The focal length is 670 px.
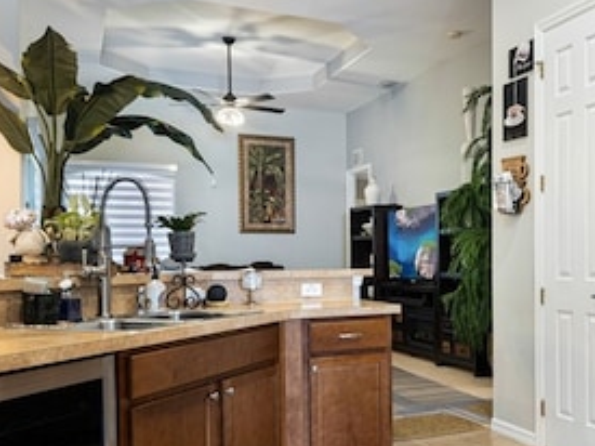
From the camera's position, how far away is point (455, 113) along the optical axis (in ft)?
23.3

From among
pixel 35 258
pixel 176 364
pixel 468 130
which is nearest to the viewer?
pixel 176 364

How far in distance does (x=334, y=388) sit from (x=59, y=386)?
1.49 m

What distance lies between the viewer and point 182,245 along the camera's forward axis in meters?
3.27

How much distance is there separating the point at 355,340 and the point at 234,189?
642 centimetres

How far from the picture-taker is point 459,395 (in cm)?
540

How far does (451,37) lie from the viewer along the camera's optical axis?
6626 millimetres

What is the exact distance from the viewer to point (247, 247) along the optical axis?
9.47 meters

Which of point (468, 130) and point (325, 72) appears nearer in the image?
point (468, 130)

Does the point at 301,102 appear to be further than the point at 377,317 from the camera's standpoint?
Yes

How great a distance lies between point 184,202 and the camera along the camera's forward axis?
30.2ft

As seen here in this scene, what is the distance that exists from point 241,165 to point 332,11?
3.65 metres

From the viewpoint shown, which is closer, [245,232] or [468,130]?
[468,130]

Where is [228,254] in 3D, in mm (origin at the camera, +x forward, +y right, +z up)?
(9361, -882, -447)

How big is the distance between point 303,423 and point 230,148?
22.1ft

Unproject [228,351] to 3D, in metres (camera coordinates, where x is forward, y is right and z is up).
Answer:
(2.71, -0.26, -0.52)

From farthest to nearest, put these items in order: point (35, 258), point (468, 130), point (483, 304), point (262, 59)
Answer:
1. point (262, 59)
2. point (468, 130)
3. point (483, 304)
4. point (35, 258)

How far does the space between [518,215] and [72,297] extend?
8.62 ft

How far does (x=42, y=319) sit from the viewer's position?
2.64m

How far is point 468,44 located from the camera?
6.79 metres

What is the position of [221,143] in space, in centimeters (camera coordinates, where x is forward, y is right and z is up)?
(953, -97, 105)

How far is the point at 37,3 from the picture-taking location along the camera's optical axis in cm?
634

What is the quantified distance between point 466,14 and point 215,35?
2649mm
